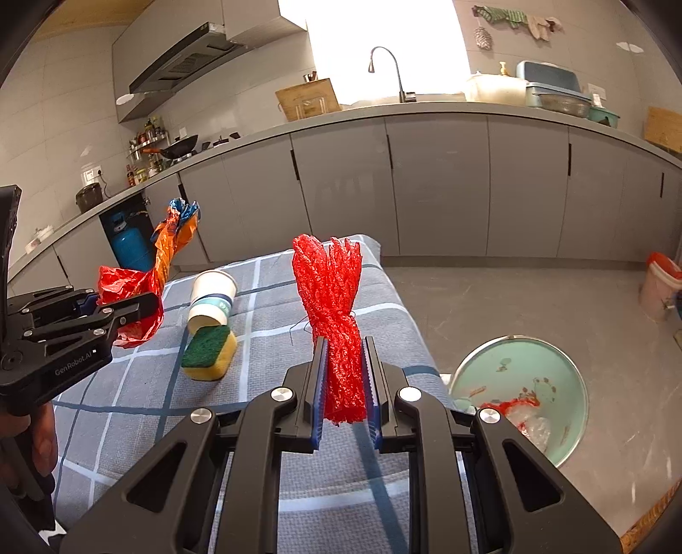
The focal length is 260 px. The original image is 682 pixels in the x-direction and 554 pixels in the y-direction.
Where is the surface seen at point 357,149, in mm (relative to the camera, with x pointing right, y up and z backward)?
(67, 550, -1016)

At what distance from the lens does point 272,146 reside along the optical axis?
3.596 ft

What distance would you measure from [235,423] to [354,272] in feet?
0.347

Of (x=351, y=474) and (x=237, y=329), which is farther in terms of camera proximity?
(x=237, y=329)

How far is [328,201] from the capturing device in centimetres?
119.2

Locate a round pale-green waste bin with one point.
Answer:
[563, 371]

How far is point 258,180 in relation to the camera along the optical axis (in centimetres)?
121.8

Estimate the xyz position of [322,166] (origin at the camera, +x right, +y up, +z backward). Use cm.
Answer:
(-8.6, 50.7, -110.0)

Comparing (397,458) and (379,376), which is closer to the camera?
(379,376)

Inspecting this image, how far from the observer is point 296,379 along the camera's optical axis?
8.7 centimetres

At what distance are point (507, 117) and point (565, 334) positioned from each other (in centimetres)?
88.0

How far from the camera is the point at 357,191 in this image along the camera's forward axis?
112.7 centimetres

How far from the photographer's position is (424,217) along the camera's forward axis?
1112 millimetres

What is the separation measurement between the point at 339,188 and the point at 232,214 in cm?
65.1

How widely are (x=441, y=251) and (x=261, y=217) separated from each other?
3.055 feet

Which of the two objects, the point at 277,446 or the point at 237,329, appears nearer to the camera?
the point at 277,446

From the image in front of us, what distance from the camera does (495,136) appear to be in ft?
2.660

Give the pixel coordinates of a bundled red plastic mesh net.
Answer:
[333,315]

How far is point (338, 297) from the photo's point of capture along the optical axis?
142mm
